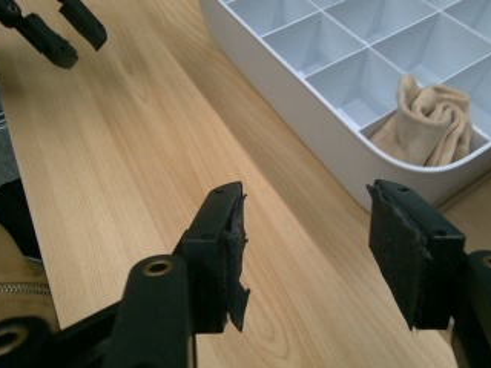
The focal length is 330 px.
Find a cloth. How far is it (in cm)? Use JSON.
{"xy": [422, 137], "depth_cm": 20.5}
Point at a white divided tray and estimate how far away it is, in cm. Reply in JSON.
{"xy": [324, 52], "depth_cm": 31.6}
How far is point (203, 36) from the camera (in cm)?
37.4
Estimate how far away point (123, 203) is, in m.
0.269
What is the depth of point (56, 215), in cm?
26.7
